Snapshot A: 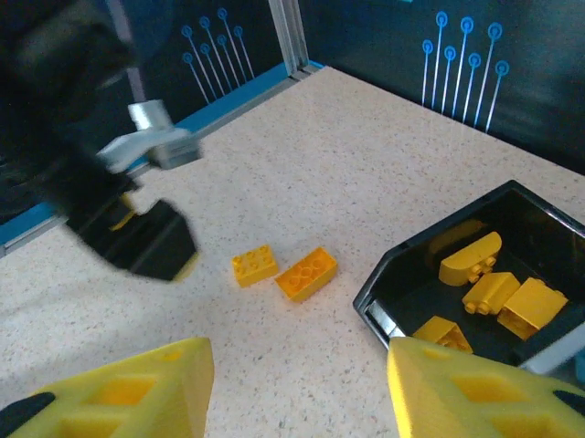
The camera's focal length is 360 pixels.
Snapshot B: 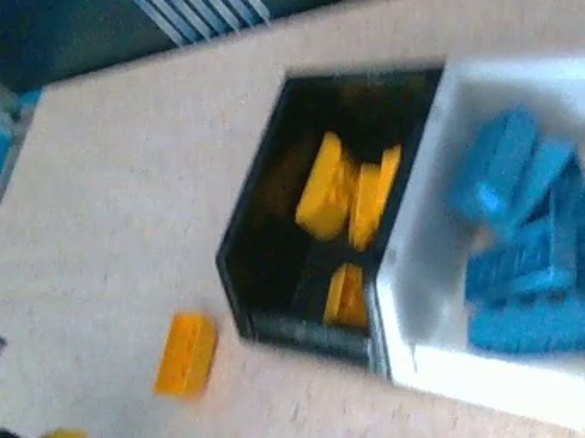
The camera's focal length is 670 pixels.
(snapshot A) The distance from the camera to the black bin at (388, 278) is 318 mm.
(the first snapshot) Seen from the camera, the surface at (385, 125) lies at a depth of 537 mm.
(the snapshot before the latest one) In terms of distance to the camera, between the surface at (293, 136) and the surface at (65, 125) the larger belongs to the surface at (293, 136).
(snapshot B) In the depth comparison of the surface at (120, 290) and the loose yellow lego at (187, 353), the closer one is the loose yellow lego at (187, 353).
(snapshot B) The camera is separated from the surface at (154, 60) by 723 mm.
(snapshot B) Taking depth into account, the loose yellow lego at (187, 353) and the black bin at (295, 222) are 124 mm apart.
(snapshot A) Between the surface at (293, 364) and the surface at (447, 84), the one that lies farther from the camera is the surface at (447, 84).
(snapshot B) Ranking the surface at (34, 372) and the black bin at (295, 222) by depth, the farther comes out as the surface at (34, 372).
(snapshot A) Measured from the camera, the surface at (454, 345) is 302 mm away.
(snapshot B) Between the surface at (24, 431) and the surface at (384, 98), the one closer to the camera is the surface at (384, 98).
